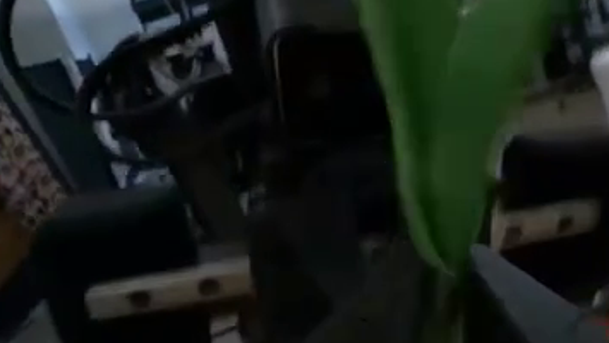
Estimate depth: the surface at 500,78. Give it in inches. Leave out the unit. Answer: 3.4
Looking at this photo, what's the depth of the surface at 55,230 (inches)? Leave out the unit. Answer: 6.5
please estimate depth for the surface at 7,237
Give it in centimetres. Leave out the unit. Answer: 402.8
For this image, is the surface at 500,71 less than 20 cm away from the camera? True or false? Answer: True.
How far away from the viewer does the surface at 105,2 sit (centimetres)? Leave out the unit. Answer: 533.6
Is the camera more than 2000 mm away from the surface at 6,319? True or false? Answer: True.
